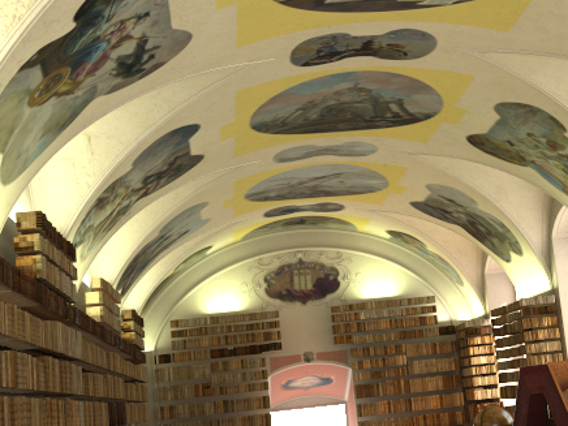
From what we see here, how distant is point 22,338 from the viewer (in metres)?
14.2

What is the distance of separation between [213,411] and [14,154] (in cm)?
2272

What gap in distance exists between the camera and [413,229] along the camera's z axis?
35.3m

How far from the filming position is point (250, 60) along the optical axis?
18350mm

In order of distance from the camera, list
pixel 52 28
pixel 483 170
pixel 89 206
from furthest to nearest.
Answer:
pixel 483 170, pixel 89 206, pixel 52 28

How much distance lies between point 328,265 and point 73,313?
19.6m

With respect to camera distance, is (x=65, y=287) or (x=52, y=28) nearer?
(x=52, y=28)

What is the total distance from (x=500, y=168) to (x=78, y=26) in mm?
13978

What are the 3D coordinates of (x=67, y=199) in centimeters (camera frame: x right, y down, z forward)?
(-363, -23, 2002)

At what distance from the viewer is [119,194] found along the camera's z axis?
71.6 ft

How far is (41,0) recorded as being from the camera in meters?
12.0

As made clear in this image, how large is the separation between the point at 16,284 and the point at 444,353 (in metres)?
25.4

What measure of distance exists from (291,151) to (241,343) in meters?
12.0

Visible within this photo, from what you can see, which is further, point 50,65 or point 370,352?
point 370,352

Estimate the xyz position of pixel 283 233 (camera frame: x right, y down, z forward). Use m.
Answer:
(0.00, 0.68, 38.21)

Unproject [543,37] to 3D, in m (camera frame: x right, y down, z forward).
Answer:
(4.02, -2.72, 17.50)

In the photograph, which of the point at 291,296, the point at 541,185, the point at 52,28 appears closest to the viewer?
the point at 52,28

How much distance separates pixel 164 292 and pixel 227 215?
6.41m

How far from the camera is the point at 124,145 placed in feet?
64.4

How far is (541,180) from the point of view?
24.4 meters

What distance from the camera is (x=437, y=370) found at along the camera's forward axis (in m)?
36.9

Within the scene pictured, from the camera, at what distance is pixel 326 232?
38.3 meters

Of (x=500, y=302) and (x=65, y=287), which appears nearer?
(x=65, y=287)
